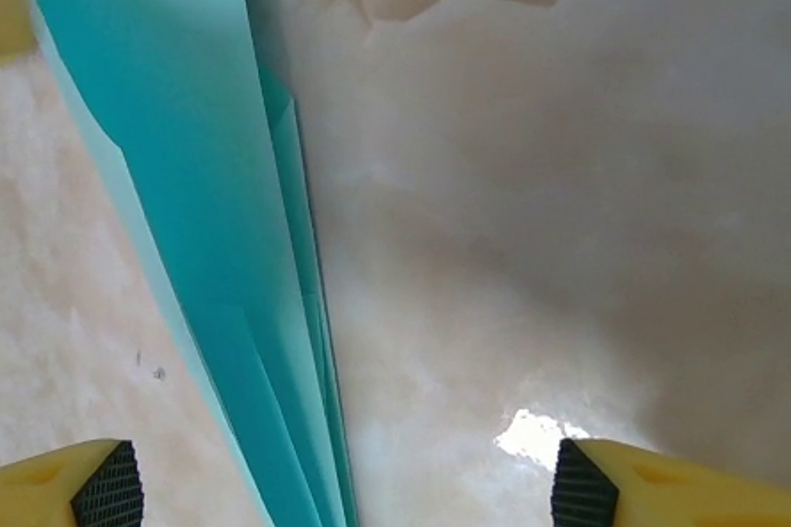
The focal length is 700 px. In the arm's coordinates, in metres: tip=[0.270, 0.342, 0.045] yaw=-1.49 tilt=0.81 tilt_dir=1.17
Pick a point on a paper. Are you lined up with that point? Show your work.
Paper: at (191, 134)
Where the gripper would land if lowered vertically: (487, 399)
Gap right in the picture ≈ -0.066 m
Gap up in the picture ≈ 0.044 m
Picture right, in the arm's axes = (cos(yaw), sin(yaw)) = (cos(-1.49), sin(-1.49)) = (0.081, -0.997)
Picture up, in the arm's axes = (-sin(yaw), cos(yaw)) = (0.997, 0.081)
Move = gap right × picture right + gap up × picture up = -0.066 × (0.081, -0.997) + 0.044 × (0.997, 0.081) = (0.039, 0.069) m
Target = tip + move = (0.270, 0.342) + (0.039, 0.069) = (0.309, 0.411) m
Distance to move = √(0.039² + 0.069²) = 0.079 m
Lined up (within 0.02 m)? 0.079 ≥ 0.02, so no
